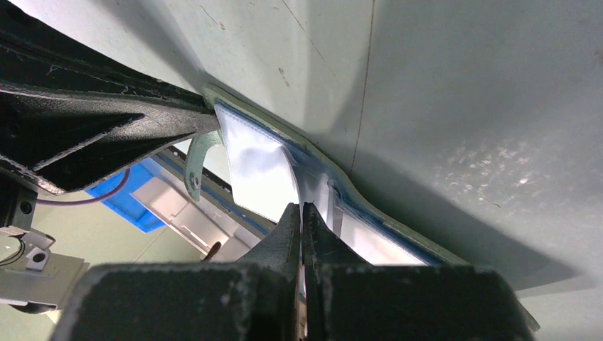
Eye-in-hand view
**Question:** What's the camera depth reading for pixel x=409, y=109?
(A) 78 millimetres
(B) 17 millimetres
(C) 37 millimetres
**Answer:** (A) 78 millimetres

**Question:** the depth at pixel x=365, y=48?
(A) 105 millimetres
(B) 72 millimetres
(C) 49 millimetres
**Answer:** (B) 72 millimetres

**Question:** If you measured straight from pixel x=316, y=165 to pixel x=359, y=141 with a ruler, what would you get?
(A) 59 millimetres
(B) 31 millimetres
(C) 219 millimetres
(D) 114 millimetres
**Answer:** (B) 31 millimetres

